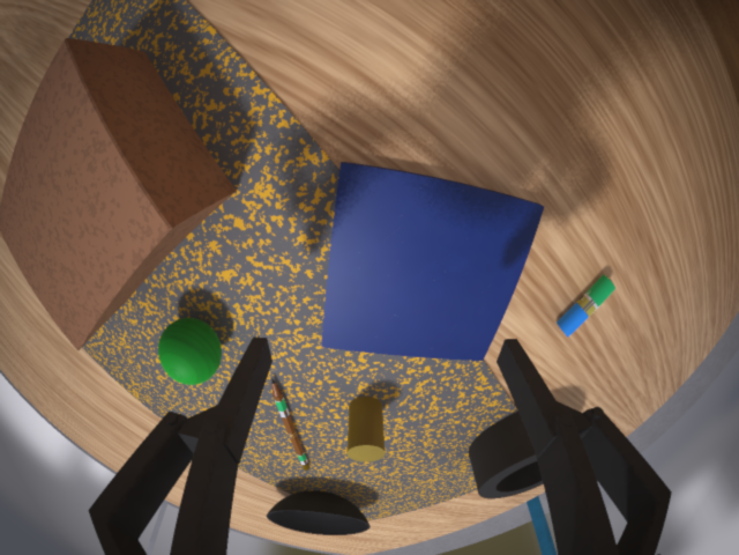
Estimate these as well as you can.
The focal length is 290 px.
How far off is the bowl at [319, 520] from the battery at [586, 305]? Reply in plain English. Best guess: 42.9cm.
Please compute the straight-line distance between the pencil at [289, 424] and the box at [103, 184]. Reply in plain English. 21.1cm
Which of the tile at [422, 264] or the bowl at [319, 520] is the shorter distance from the camera? Reply in plain English. The tile, it seems.
Which is nearer in depth, the pencil at [289, 424] or the ball at [189, 350]? Reply in plain English. The ball, it seems.
